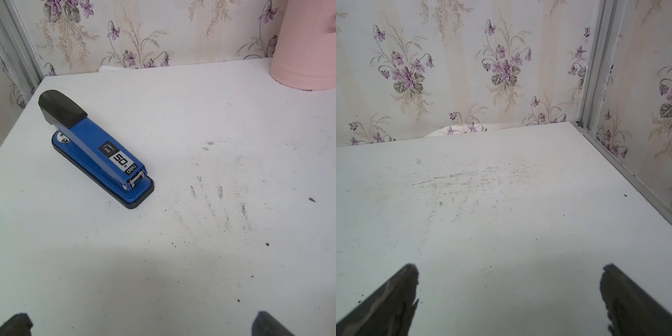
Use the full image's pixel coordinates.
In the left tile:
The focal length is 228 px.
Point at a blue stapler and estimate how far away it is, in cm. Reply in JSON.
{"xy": [97, 148], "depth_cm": 21.2}
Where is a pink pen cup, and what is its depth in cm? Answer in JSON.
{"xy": [319, 46], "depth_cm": 24.5}
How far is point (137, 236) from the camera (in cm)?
20.2
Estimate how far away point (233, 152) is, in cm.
24.2
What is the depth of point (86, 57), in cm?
39.0
